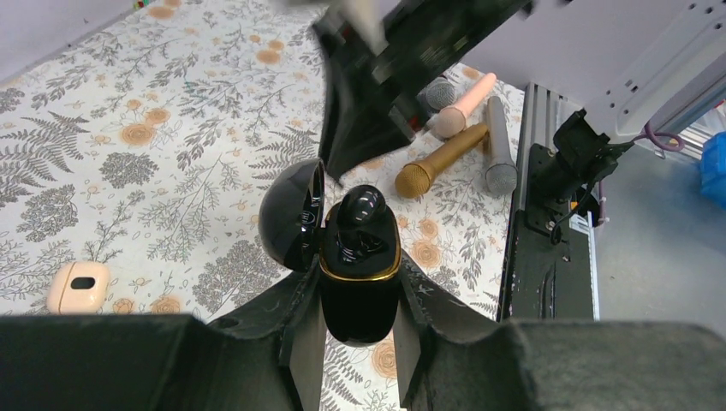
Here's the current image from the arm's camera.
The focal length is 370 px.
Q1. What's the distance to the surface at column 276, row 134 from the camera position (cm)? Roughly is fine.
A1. 54

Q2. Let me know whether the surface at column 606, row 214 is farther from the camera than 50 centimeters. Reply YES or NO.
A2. YES

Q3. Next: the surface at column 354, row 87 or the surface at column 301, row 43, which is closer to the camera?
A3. surface at column 354, row 87

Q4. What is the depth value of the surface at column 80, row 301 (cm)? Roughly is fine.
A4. 34

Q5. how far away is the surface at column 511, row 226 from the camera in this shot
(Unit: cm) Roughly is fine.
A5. 56

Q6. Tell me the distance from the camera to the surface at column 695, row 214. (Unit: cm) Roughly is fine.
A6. 68

